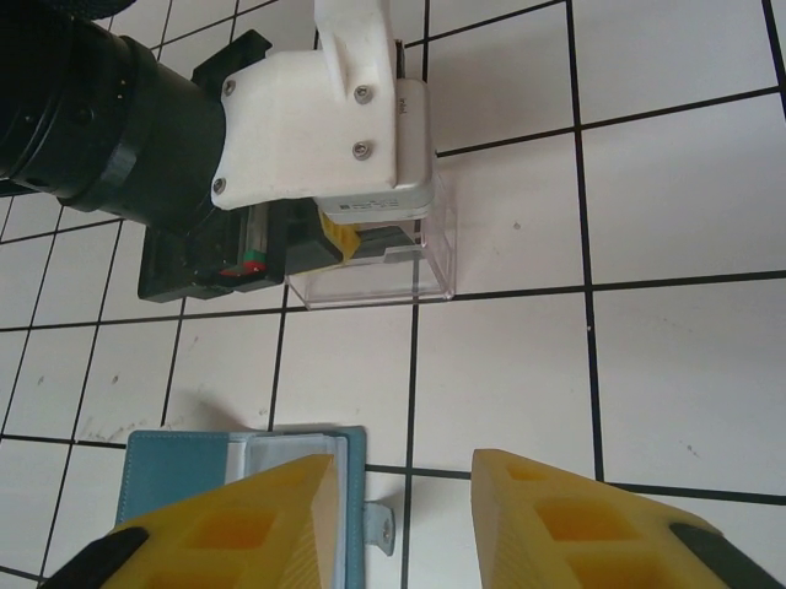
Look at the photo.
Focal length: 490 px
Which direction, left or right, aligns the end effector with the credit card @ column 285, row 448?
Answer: Left
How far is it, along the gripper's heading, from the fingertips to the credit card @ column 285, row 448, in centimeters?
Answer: Approx. 15.3 cm
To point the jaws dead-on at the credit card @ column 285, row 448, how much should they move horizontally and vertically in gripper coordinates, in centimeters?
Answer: 6.7 cm to the left; 13.8 cm down
